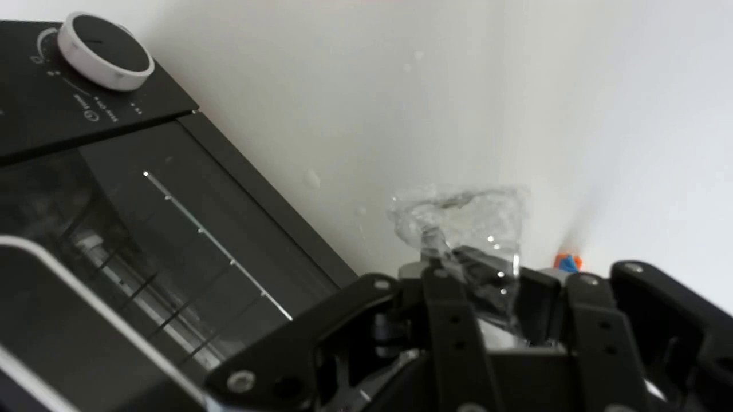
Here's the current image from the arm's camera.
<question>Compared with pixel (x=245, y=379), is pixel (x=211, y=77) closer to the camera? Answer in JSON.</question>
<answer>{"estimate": false}</answer>
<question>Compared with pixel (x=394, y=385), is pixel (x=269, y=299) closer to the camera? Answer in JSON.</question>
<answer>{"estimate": false}</answer>
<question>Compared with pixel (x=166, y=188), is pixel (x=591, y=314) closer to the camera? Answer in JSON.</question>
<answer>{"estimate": true}</answer>
